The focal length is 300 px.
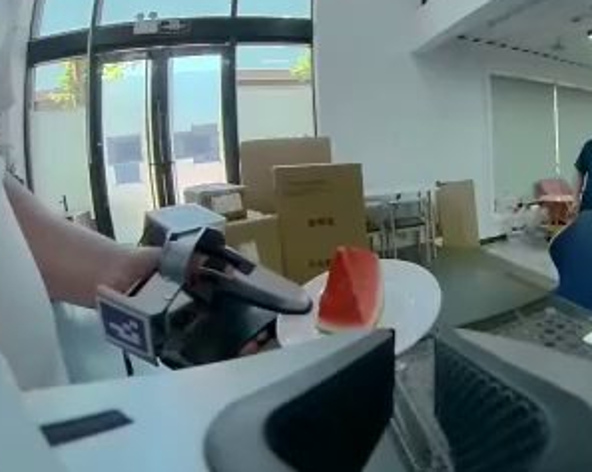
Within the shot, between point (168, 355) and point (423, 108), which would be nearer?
point (168, 355)

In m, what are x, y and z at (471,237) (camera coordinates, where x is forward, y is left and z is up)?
(3.363, -2.160, -0.082)

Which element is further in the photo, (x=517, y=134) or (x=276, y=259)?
(x=517, y=134)

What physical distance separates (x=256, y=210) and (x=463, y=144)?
273.6 cm

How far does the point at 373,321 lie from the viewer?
254mm

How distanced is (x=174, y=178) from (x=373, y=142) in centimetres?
226.6

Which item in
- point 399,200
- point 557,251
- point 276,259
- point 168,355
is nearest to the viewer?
point 168,355

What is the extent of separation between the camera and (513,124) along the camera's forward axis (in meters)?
3.316

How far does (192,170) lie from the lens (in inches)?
136.39

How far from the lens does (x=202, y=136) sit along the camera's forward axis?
133.61 inches

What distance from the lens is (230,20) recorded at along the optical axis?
3037 mm

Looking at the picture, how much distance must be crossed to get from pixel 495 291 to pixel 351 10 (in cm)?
335.1

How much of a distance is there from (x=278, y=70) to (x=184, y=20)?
1.211 metres

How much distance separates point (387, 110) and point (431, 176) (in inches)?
38.71

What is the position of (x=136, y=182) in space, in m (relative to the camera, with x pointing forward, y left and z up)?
(3.429, 1.792, 0.533)

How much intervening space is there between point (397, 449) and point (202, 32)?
12.652 feet

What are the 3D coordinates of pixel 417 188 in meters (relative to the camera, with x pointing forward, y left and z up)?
(3.014, -1.271, 0.500)

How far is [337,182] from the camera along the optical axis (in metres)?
1.908

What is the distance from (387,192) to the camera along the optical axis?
2950 millimetres

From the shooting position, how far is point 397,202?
295.9 cm

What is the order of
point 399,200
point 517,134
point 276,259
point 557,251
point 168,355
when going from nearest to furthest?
point 168,355, point 557,251, point 276,259, point 399,200, point 517,134

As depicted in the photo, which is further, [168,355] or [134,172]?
[134,172]

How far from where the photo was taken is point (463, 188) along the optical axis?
331.8cm
